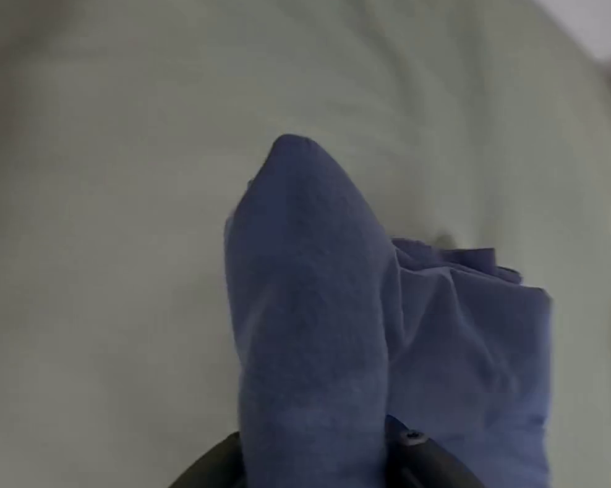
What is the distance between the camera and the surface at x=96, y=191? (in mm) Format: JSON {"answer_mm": 157}
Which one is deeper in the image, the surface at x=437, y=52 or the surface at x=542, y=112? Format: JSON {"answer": "surface at x=542, y=112"}
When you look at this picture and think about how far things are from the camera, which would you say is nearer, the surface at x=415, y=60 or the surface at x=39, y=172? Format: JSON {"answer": "surface at x=39, y=172"}
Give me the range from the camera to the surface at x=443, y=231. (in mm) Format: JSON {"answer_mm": 223}
